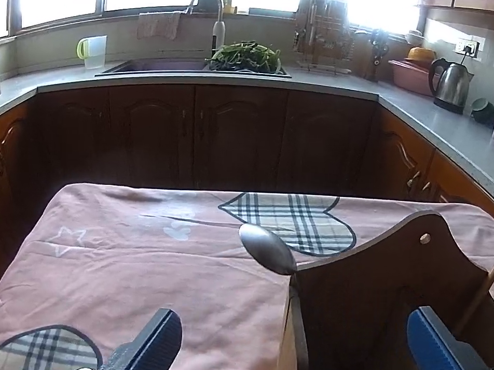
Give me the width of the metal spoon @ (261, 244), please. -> 1.7cm
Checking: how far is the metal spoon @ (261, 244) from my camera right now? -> 15.8cm
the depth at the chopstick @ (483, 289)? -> 18.8cm
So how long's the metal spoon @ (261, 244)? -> 3.6cm
